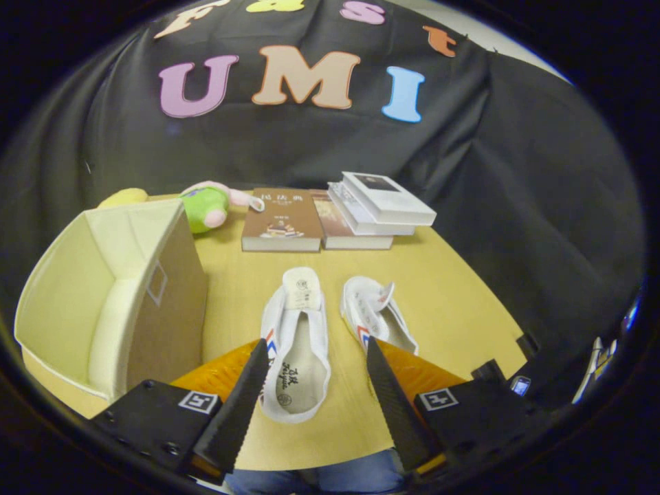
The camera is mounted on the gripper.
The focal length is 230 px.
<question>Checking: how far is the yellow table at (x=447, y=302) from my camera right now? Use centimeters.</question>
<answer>40.8 cm</answer>
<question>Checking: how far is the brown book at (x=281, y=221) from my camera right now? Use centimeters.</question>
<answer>51.0 cm</answer>
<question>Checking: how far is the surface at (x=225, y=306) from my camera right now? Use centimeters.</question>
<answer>32.8 cm</answer>
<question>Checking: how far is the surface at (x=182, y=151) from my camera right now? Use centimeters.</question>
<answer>64.7 cm</answer>
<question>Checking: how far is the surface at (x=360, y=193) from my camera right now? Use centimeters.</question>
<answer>58.6 cm</answer>
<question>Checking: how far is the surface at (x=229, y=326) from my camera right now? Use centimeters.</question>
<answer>29.9 cm</answer>
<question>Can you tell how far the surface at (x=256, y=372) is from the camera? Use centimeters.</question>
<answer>10.2 cm</answer>
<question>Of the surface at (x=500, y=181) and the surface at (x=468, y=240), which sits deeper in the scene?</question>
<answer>the surface at (x=468, y=240)</answer>
